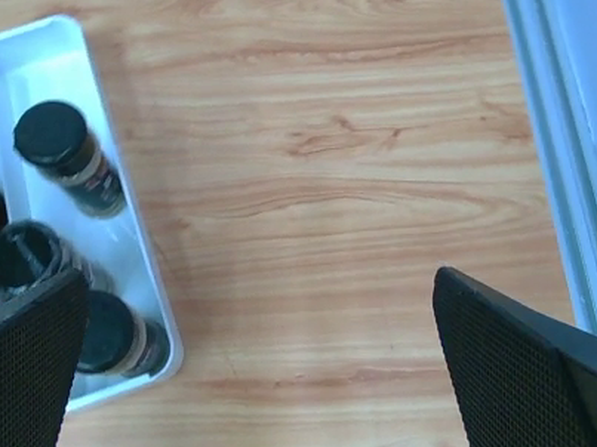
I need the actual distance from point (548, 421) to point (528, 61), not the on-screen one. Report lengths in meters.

0.453 meters

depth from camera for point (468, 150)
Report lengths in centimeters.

42.9 centimeters

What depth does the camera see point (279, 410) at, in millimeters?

373 millimeters

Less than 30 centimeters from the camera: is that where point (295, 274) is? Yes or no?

No

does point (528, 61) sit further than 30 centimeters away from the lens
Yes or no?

Yes

